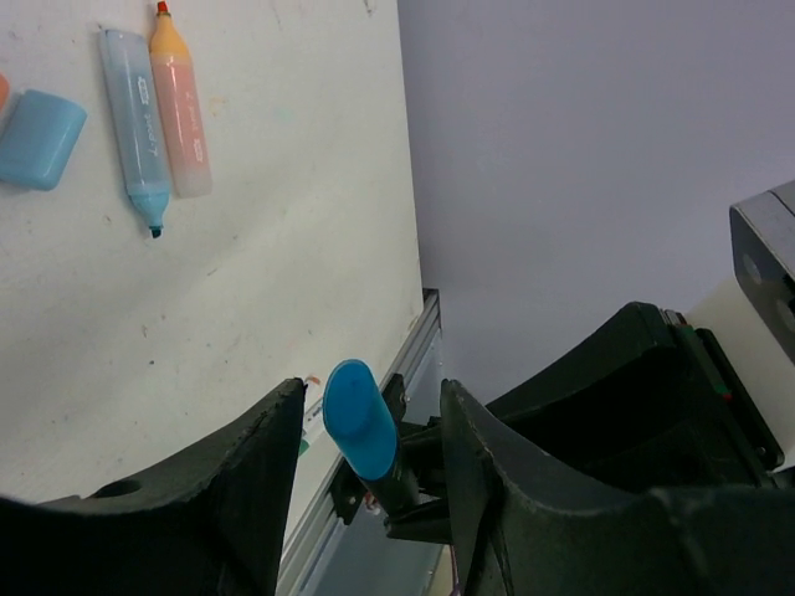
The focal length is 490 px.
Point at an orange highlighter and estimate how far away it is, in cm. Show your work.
Pixel: (172, 65)
Edges: (157, 102), (198, 95)
Apparent size = sqrt((198 - 157)^2 + (102 - 95)^2) = 42 px
True size: about 2.4 cm
Depth = focal length * true size / apparent size = 490 * 2.4 / 42 = 28.0 cm
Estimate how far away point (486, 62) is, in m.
0.608
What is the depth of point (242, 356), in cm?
36.3
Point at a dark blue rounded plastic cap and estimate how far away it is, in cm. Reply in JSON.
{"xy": [360, 425], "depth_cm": 14.1}
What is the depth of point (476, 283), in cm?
78.2
